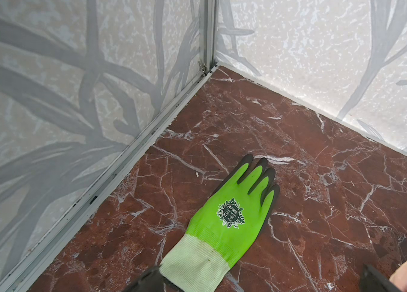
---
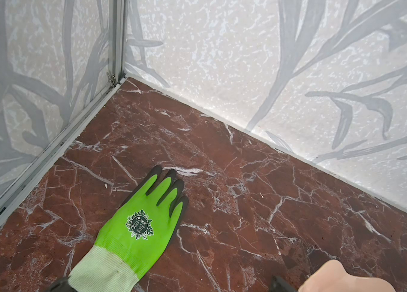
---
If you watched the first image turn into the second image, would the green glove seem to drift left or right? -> left
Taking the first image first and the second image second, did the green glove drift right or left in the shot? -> left
